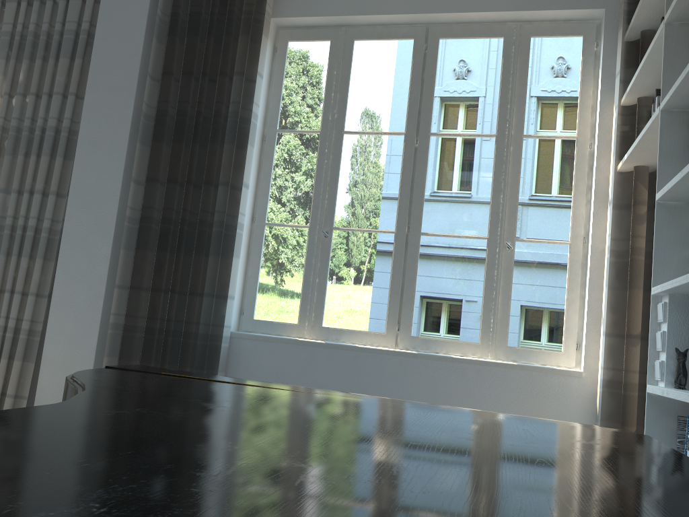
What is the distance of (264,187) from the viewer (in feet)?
12.3

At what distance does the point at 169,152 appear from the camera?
381cm

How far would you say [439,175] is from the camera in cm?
351

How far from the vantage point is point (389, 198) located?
3563 mm

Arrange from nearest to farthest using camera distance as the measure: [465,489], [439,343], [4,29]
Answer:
[465,489]
[439,343]
[4,29]

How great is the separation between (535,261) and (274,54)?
2114 millimetres

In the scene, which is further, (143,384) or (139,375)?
(139,375)

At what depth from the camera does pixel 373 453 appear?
750mm

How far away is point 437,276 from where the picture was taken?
3.43 meters

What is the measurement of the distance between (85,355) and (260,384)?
252 cm

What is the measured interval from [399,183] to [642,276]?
4.62 feet

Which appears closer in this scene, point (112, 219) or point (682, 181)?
point (682, 181)

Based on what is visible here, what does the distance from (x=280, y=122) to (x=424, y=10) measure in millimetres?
1107

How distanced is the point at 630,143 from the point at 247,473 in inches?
124

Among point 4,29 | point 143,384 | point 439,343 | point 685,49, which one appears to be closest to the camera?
point 143,384

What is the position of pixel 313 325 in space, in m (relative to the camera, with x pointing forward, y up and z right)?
(3.56, -0.35, -0.19)

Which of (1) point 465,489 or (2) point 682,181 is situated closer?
(1) point 465,489

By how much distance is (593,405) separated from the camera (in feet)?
10.0

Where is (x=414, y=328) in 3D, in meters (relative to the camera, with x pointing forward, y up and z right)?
(3.42, -0.36, 0.40)

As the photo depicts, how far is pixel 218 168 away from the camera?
3674mm

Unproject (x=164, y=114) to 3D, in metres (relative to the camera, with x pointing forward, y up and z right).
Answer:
(3.73, 0.95, -1.13)

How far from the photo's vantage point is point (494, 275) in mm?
3353

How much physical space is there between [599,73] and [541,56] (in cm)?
34
